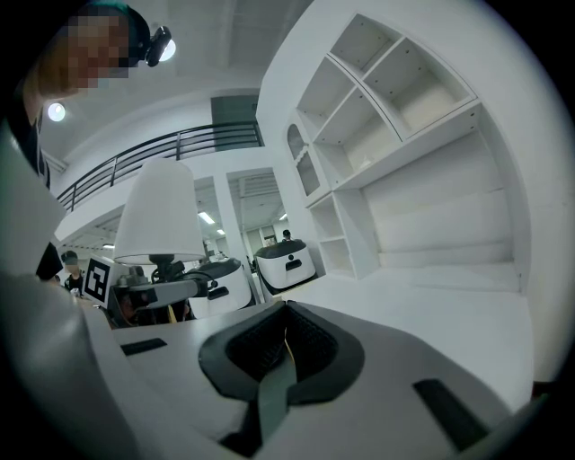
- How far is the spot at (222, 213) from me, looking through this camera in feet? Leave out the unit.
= 6.1
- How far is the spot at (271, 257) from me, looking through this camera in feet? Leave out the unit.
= 4.1
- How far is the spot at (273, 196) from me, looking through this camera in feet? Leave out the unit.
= 12.7
